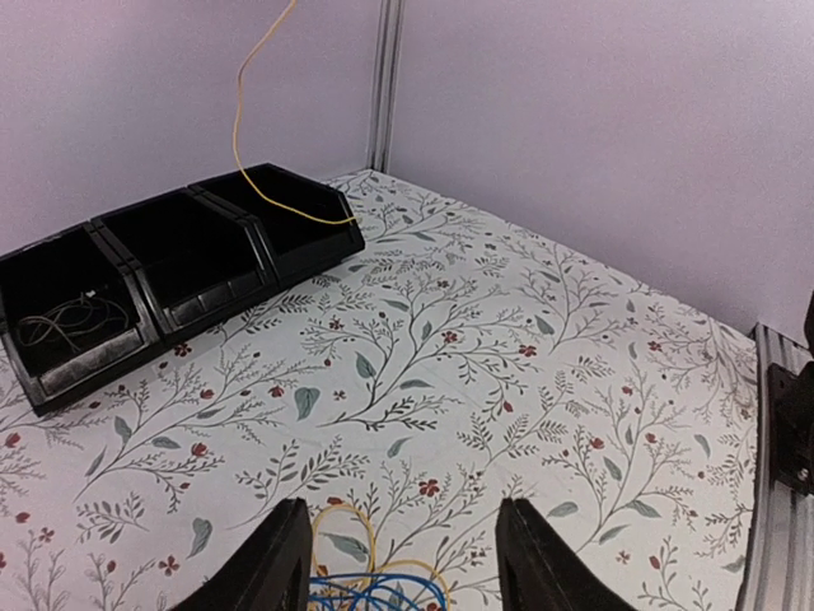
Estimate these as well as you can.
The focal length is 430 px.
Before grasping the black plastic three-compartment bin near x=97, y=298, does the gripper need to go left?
yes
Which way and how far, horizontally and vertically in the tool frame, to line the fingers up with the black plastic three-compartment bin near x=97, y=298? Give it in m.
The in-plane displacement from the gripper axis to the black plastic three-compartment bin near x=97, y=298 amounts to 0.319 metres left and 0.072 metres down.
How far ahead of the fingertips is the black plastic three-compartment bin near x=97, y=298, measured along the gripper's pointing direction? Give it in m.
Moving straight along its axis, the tool tip reaches the level of the black plastic three-compartment bin near x=97, y=298 after 0.275 metres.
